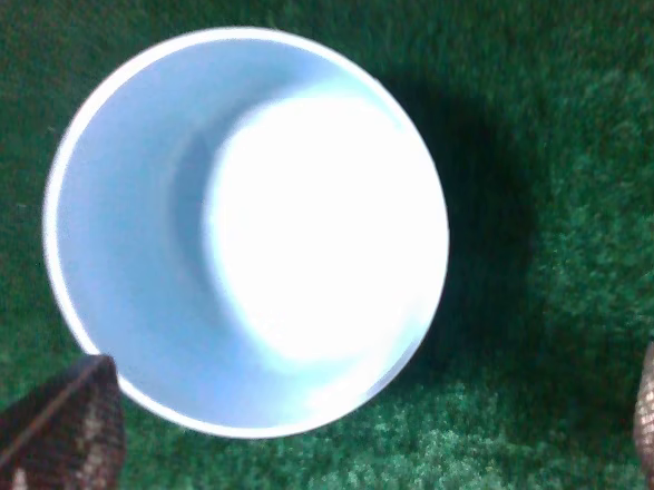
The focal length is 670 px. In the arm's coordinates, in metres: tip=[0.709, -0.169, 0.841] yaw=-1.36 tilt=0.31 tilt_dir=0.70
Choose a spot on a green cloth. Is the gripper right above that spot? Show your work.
Green cloth: pixel (550, 77)
Going straight down, the gripper lands at: (408, 299)
Offset right in the image ≈ 0.044 m
Offset up in the image ≈ 0.067 m
Image right, in the arm's axes = (cos(yaw), sin(yaw)) = (cos(-1.36), sin(-1.36)) = (0.209, -0.978)
Image up, in the arm's axes = (-sin(yaw), cos(yaw)) = (0.978, 0.209)
Move = offset right × image right + offset up × image up = 0.044 × (0.209, -0.978) + 0.067 × (0.978, 0.209) = (0.075, -0.029) m
Goal = tip + move = (0.709, -0.169) + (0.075, -0.029) = (0.784, -0.198) m
Length of the move = √(0.075² + (-0.029)²) = 0.080 m
Lined up (within 0.02 m)? 0.080 ≥ 0.02, so no
